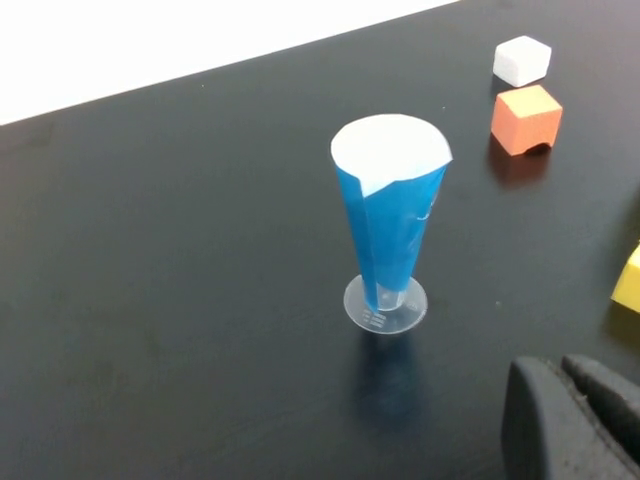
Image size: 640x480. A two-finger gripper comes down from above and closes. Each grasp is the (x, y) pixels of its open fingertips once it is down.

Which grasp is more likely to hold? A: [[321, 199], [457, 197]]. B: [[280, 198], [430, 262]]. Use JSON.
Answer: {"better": "A", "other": "slips"}

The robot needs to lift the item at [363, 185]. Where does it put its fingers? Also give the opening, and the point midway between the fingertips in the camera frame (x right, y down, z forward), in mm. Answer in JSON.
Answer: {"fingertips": [[313, 188], [466, 194]], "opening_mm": 81, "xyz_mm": [36, -29, 324]}

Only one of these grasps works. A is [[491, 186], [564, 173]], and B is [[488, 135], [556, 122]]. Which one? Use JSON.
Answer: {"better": "B", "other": "misses"}

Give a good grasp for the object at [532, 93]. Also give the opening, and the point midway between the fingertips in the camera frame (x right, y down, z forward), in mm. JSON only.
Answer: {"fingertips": [[489, 143], [562, 122]], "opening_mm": 70, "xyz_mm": [170, -95, 508]}

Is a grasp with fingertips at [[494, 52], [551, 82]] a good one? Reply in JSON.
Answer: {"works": true}

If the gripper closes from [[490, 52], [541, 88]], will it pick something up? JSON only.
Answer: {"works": true}

